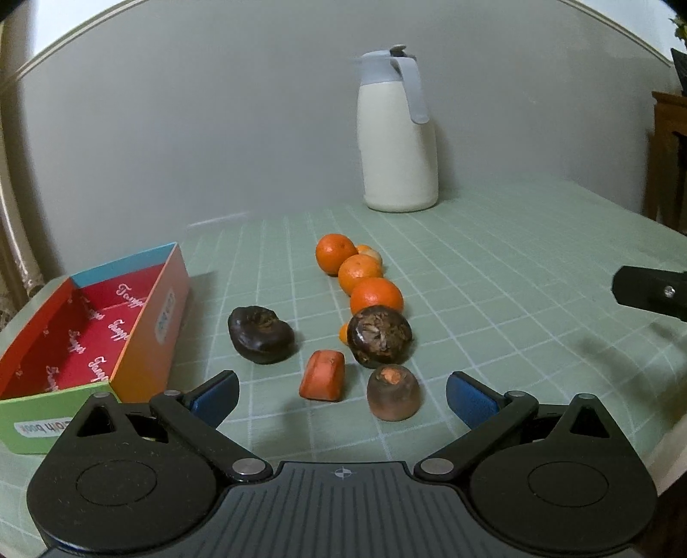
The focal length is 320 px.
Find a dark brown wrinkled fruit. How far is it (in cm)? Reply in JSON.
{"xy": [261, 338], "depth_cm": 22.7}
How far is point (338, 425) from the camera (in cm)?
17.9
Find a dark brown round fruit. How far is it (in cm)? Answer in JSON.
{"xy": [392, 384], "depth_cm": 17.0}
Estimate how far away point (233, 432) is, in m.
0.180
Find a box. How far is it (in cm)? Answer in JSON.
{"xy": [106, 330], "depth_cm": 29.7}
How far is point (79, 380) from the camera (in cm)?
22.3
